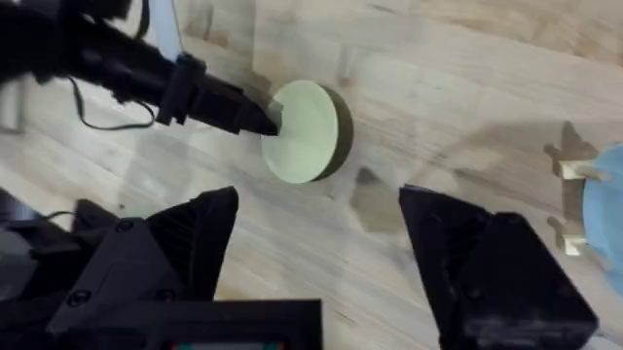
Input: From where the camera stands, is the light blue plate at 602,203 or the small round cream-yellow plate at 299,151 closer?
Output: light blue plate
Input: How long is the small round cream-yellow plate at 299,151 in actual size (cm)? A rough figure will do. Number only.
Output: 11
